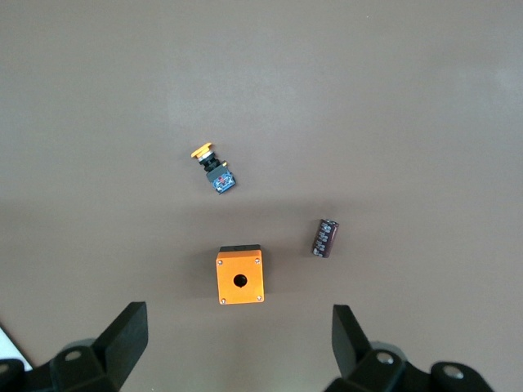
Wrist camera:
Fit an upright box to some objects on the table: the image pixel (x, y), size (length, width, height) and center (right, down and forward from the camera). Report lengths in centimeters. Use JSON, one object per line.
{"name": "yellow push button switch", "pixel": [239, 275], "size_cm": [8.3, 7.2, 6.3], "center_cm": [-3.5, 12.6, 53.0]}
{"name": "black cylindrical capacitor", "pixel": [323, 243], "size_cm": [6.3, 3.0, 2.8], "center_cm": [10.8, 7.1, 54.3]}

